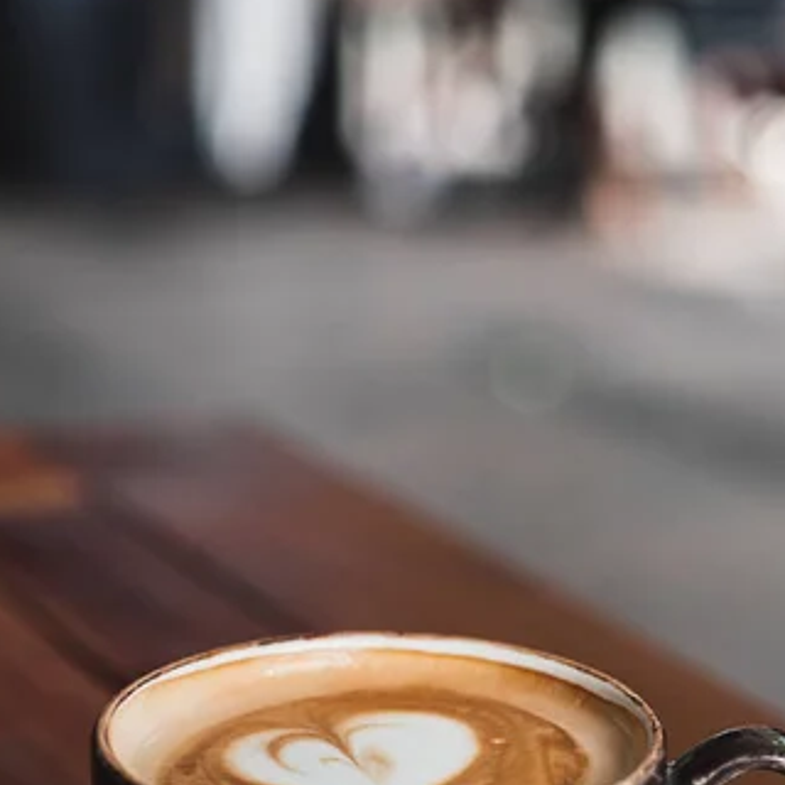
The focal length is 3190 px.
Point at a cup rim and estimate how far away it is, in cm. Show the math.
Location: (393, 641)
Edge pixels: (94, 734), (663, 739)
Apparent size = sqrt((663 - 94)**2 + (739 - 734)**2) = 569 px
True size ~ 10.4 cm
Distance = focal length * true size / apparent size = 3190 * 10.4 / 569 = 58.3 cm
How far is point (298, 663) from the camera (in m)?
0.600
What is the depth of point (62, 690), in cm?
83.1
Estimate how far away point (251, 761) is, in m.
0.563
